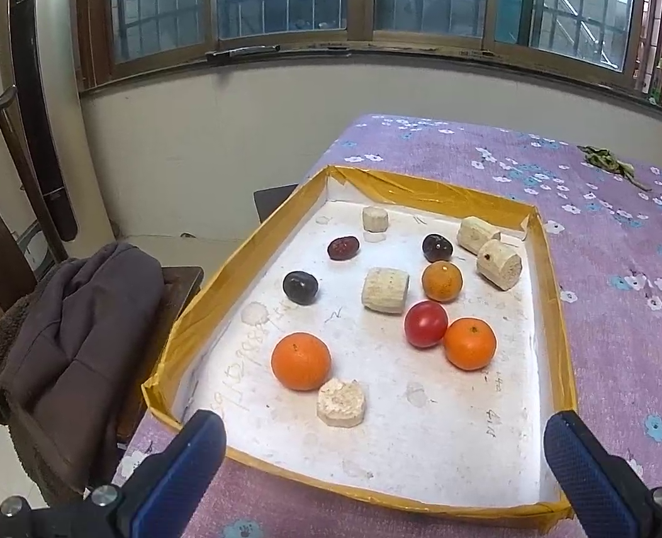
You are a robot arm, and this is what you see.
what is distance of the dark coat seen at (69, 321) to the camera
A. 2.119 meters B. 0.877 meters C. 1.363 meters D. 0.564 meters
D.
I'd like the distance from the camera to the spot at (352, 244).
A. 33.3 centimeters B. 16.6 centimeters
A.
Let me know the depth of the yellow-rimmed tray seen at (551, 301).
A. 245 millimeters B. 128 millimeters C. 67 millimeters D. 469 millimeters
A.
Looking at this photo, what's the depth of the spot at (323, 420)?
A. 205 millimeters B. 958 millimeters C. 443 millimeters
A.
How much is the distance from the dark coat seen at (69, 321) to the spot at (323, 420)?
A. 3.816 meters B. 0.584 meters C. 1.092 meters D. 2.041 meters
B.
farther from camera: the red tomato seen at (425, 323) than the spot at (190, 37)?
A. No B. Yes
A.
